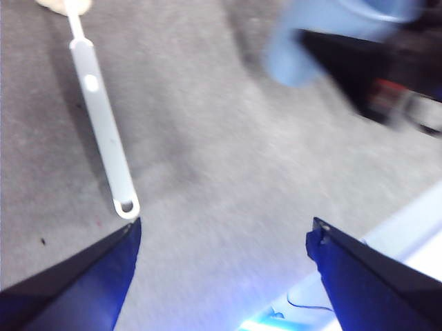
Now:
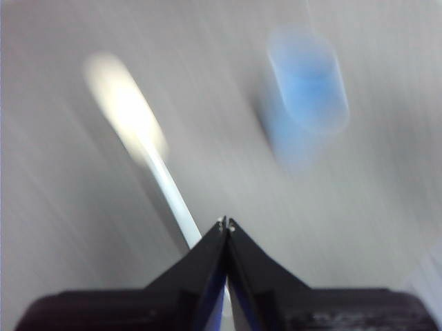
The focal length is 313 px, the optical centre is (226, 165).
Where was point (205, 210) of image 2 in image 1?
[138, 126]
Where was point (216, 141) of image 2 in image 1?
[172, 36]
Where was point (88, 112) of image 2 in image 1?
out of view
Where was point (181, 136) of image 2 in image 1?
[126, 14]
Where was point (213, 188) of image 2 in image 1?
[154, 99]
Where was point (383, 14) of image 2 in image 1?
out of view
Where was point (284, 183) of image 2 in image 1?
[244, 115]
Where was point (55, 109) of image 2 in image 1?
out of view
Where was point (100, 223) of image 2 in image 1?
out of view
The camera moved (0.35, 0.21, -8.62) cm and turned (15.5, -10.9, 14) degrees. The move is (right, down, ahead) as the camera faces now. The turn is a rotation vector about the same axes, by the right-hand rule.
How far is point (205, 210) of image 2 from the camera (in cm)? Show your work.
Same point in image 1: (138, 126)
Lens distortion: small
With the camera's turn undone = (138, 126) rotated by (-15.5, 10.9, -14) degrees = (203, 225)
Parallax in y = 225 - 210 = 15 px
Pixels from centre = 225 - 165 = 60 px
Depth = (focal length * move down - pixels from centre * move ahead) / parallax = (313 * 0.21 - 60 * (-8.62)) / 15 = (65.73 - (-517.2)) / 15 = 582.93 / 15 = 38.9 cm
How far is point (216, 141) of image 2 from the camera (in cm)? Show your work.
Same point in image 1: (172, 36)
Lens distortion: small
With the camera's turn undone = (172, 36) rotated by (-15.5, 10.9, -14) degrees = (216, 136)
Parallax in y = 136 - 141 = -5 px, too small to triangulate
Depth ~ 45.5 cm
